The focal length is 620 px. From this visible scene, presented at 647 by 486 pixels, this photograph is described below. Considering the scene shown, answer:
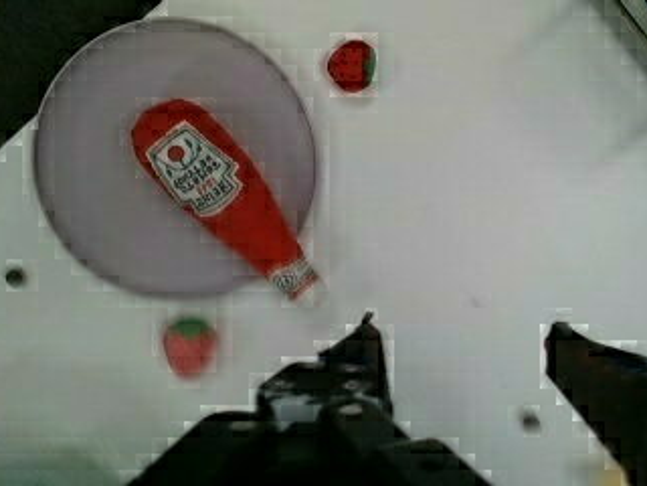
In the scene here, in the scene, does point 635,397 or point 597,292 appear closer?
point 635,397

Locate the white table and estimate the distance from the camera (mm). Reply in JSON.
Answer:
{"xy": [516, 183], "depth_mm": 559}

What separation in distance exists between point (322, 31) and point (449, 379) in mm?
330

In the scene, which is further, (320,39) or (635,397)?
(320,39)

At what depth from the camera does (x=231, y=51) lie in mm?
541

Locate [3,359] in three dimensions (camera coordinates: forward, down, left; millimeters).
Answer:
(566, 103, 284)

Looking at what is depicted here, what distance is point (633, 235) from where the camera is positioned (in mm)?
554

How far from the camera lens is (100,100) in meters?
0.537

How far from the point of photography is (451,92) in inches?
21.85

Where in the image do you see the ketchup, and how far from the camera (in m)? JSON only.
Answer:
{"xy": [217, 199], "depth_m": 0.512}

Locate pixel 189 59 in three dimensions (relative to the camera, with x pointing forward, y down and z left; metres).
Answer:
(0.540, -0.158, 0.116)

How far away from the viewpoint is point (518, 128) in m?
0.558

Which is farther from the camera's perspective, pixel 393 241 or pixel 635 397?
pixel 393 241

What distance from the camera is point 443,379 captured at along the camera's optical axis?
55.6 centimetres

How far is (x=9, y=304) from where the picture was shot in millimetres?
561

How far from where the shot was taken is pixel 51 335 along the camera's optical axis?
563 mm

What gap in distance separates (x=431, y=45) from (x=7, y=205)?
0.401 metres

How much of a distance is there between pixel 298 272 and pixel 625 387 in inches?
15.93

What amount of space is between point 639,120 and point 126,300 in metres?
0.490
